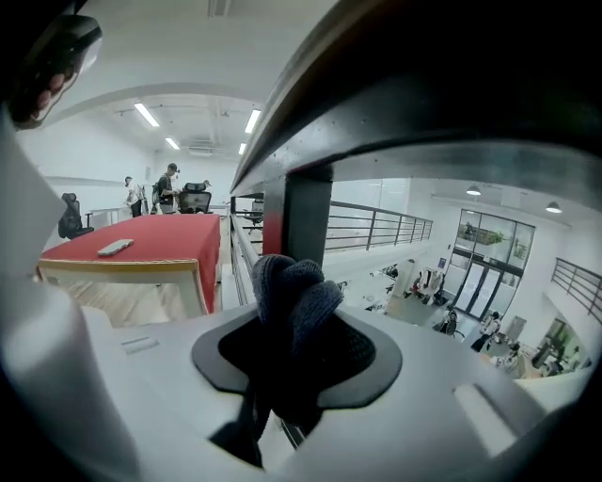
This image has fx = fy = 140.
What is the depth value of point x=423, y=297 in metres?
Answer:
about 4.63 meters
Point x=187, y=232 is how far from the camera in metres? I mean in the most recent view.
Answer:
about 0.59 meters
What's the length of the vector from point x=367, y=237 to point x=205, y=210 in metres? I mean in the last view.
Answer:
about 2.87 meters
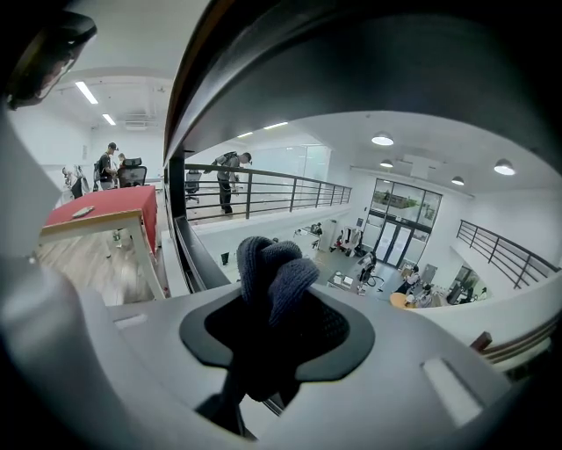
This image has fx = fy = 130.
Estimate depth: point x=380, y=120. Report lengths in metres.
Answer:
about 2.65 meters
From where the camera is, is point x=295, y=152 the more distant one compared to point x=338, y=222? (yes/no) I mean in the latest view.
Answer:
no
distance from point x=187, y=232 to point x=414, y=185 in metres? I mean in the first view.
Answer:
about 5.07 meters
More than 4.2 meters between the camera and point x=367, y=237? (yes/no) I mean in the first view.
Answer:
no
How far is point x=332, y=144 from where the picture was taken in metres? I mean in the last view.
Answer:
about 3.40 meters
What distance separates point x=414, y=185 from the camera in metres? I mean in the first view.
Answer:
about 3.41 meters
